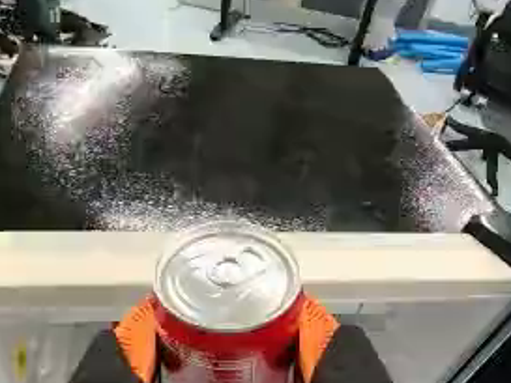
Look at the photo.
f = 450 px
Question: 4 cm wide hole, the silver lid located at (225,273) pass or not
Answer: No

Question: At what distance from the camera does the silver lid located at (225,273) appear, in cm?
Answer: Around 17.1 cm

